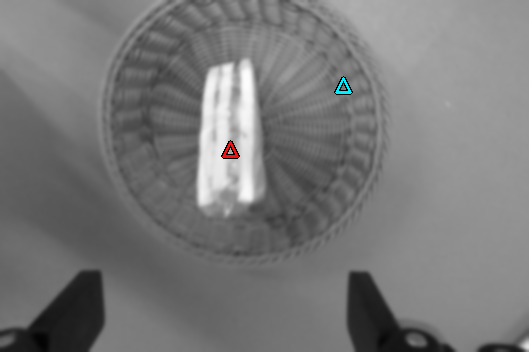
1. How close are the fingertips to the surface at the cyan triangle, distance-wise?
Around 0.302 m
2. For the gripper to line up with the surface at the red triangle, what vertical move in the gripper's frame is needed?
Up 0.013 m
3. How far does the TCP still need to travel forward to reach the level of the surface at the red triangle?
Around 0.209 m
